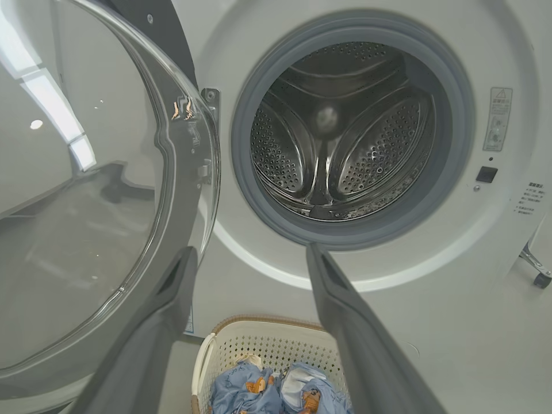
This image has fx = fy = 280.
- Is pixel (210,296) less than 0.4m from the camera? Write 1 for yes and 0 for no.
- 0
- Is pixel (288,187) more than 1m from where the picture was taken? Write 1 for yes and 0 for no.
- 0
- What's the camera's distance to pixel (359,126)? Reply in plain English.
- Approximately 0.435m.
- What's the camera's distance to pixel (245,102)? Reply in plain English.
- 0.414m from the camera.
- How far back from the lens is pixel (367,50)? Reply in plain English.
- Somewhere near 0.379m.
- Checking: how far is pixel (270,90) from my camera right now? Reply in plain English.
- Roughly 0.407m from the viewpoint.
